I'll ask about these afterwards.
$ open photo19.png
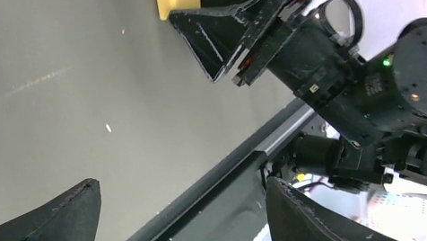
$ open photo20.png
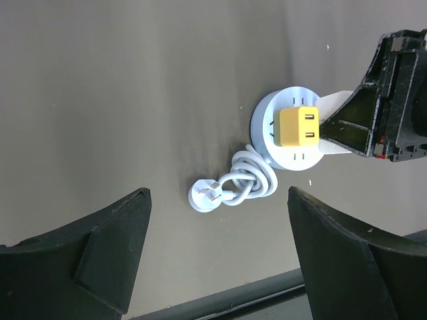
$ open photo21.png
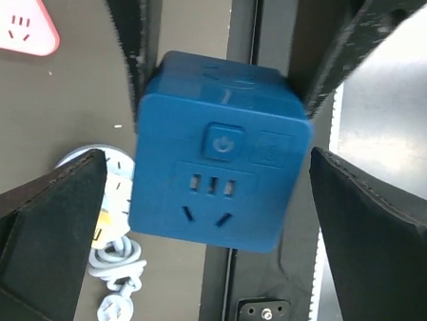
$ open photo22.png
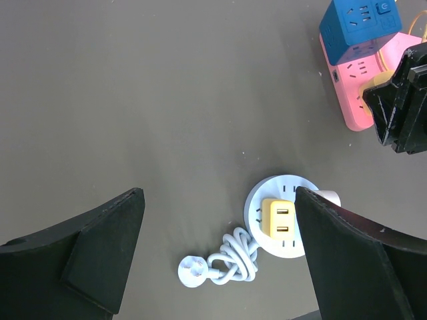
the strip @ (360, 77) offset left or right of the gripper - right 179mm
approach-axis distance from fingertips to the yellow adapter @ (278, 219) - 45mm
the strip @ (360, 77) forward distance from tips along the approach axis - 213mm
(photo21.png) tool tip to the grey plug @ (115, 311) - 338mm
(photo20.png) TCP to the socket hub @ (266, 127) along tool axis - 138mm
